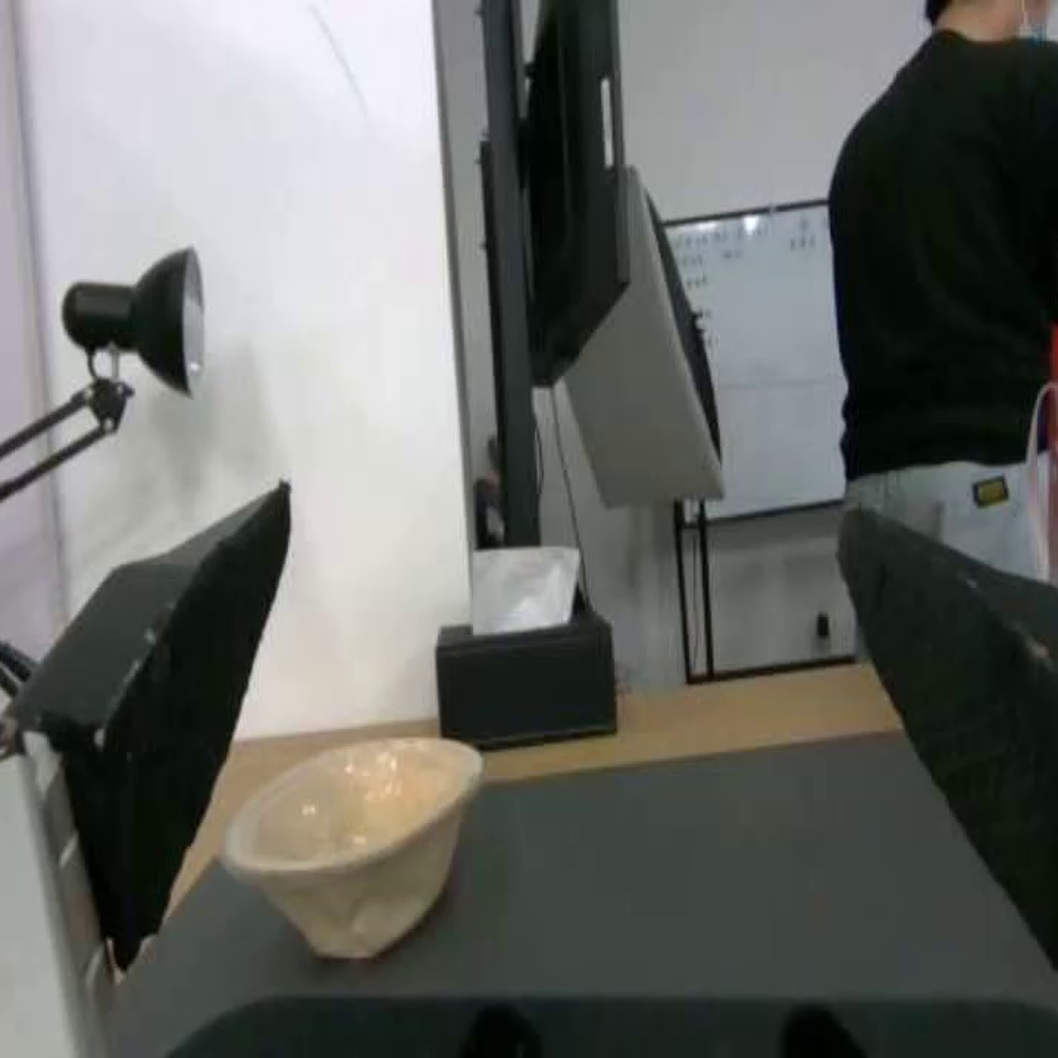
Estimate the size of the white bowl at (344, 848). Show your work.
True size ≈ 18.1 cm
Edge pixels: (284, 913), (446, 740)
Size in the image = sqrt((446 - 284)^2 + (913 - 740)^2) = 237 px
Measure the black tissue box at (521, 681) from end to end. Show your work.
True size ≈ 19.4 cm
Edge pixels: (439, 691), (612, 672)
Size in the image = sqrt((612 - 439)^2 + (691 - 672)^2) = 174 px
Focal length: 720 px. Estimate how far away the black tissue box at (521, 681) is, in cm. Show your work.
Depth = focal length * true size / size in the image = 720 * 19.4 / 174 = 80.3 cm
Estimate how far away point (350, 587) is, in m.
0.953
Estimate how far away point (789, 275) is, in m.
2.962
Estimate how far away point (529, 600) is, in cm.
85.1
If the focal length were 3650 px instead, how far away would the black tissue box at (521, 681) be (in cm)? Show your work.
Depth = focal length * true size / size in the image = 3650 * 19.4 / 174 = 407.0 cm
